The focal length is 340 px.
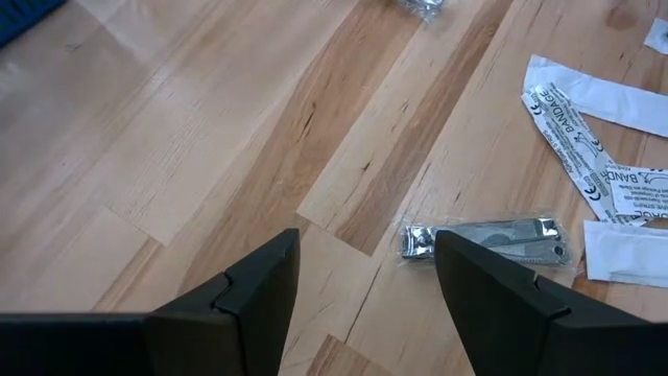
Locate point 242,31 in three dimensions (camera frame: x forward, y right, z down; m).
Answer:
(0.214, -0.060, -0.101)

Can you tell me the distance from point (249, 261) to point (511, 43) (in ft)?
0.699

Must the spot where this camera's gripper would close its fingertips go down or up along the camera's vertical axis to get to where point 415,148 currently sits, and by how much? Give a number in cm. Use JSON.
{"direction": "up", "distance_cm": 4.2}

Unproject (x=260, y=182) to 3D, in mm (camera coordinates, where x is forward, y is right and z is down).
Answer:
(177, -40, -5)

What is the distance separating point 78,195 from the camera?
175mm

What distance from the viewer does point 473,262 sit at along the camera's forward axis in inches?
3.17

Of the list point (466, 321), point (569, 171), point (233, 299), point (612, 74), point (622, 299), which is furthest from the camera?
point (612, 74)

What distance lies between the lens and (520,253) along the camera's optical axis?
15.8cm

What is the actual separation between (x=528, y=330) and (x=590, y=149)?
163 mm

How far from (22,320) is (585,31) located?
0.932 ft

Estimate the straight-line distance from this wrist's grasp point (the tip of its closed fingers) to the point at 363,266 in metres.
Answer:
0.055

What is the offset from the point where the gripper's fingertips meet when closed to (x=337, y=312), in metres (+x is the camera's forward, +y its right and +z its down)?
(0.044, -0.010, 0.036)

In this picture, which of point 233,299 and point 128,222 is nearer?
point 233,299

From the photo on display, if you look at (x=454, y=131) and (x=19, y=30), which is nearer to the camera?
(x=454, y=131)

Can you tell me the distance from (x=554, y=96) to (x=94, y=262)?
0.851 ft

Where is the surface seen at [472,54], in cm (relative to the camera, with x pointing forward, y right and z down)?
(20.6, 8.3, -8.3)

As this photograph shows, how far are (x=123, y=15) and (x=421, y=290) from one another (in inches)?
9.82

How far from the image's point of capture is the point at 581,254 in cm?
16.3

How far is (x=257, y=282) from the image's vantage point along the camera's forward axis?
7.0 cm

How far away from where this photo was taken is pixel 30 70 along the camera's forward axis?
0.204 metres

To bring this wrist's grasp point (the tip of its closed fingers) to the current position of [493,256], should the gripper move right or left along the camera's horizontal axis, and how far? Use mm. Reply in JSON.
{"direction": "right", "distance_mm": 29}

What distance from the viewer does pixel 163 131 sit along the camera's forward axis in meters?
0.188

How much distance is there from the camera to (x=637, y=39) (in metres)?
0.209

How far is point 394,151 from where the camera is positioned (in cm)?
18.3

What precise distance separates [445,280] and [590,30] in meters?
0.215

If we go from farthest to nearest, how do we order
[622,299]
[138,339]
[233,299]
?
[622,299] > [233,299] > [138,339]
